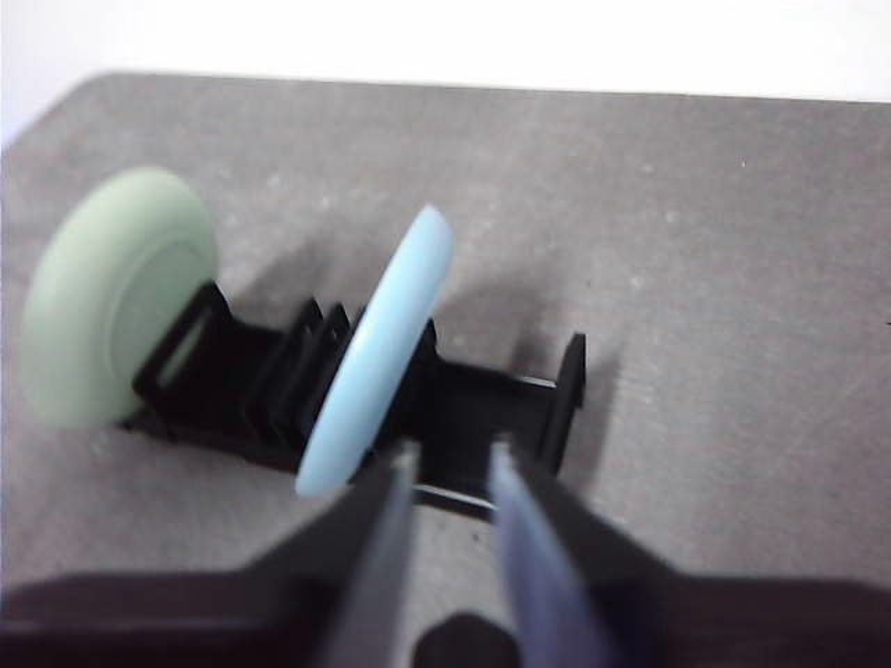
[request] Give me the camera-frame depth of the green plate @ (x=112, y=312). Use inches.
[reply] Roughly 16.0 in.
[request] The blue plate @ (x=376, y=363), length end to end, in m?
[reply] close to 0.177 m
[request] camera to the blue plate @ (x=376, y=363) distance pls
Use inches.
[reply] Somewhere near 12.3 in.
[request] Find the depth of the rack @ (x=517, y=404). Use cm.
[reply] About 47.3 cm from the camera.
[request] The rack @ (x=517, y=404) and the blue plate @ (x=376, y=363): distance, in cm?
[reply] approx 18.5 cm
